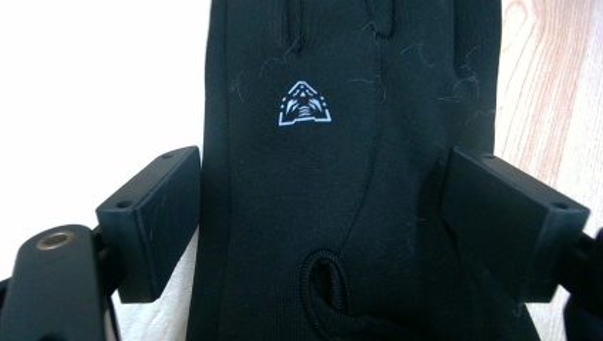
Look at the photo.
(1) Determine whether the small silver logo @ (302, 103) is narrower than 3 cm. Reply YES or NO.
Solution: YES
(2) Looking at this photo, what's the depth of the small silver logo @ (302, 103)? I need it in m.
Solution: Around 0.10 m
